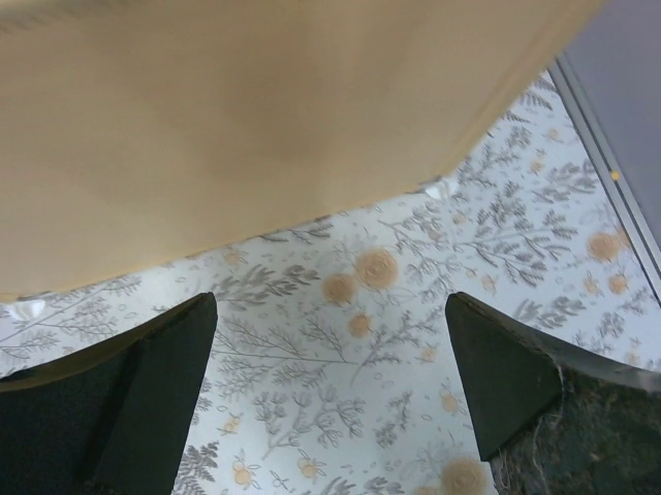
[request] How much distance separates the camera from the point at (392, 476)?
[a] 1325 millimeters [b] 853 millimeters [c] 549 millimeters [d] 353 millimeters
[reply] [d] 353 millimeters
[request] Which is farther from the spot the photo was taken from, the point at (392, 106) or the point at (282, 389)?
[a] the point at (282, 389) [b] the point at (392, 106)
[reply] [a] the point at (282, 389)
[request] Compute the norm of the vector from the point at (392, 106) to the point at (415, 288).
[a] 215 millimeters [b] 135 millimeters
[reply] [a] 215 millimeters
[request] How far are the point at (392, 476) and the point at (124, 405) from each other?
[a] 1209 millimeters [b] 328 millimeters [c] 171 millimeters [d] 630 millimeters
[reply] [b] 328 millimeters
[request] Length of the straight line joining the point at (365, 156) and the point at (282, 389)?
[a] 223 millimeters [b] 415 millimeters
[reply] [a] 223 millimeters
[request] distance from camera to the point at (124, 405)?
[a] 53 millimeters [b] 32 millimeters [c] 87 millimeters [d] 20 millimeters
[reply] [c] 87 millimeters
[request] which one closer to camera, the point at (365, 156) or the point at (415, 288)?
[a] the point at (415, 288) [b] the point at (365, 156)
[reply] [b] the point at (365, 156)
